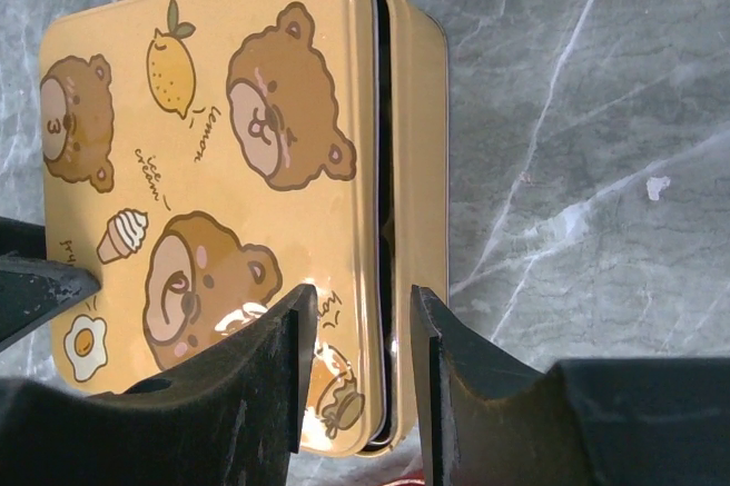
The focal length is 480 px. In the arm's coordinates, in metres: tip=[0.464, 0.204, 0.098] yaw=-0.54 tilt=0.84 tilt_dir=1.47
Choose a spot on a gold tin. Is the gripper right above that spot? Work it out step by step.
Gold tin: pixel (239, 73)
Going straight down, the gripper lands at: (393, 281)
Error right in the image ≈ -0.059 m
Error up in the image ≈ 0.074 m
Image right, in the arm's axes = (cos(yaw), sin(yaw)) = (cos(-0.54), sin(-0.54)) = (0.858, -0.514)
Image up, in the arm's axes = (-sin(yaw), cos(yaw)) = (0.514, 0.858)
Move = error right × image right + error up × image up = -0.059 × (0.858, -0.514) + 0.074 × (0.514, 0.858) = (-0.013, 0.094) m
Target = tip + move = (0.464, 0.204) + (-0.013, 0.094) = (0.451, 0.298) m
Distance to move = √((-0.013)² + 0.094²) = 0.095 m
Lined up (within 0.02 m)? 0.095 ≥ 0.02, so no
